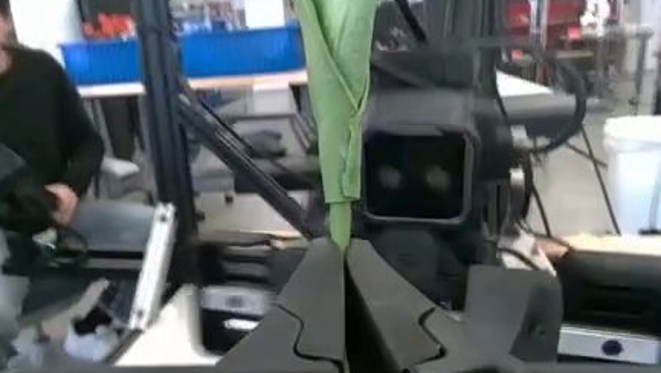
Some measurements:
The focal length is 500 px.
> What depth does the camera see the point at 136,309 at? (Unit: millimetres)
It's roughly 543 mm from the lens.
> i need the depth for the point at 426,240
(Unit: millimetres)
It's roughly 208 mm from the lens.
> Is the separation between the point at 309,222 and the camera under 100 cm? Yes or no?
yes
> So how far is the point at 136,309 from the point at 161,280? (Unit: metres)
I'd say 0.044 m.
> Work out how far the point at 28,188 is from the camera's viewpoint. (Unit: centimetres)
That's 64.0 cm.
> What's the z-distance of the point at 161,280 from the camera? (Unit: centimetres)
I'd say 57.2 cm.
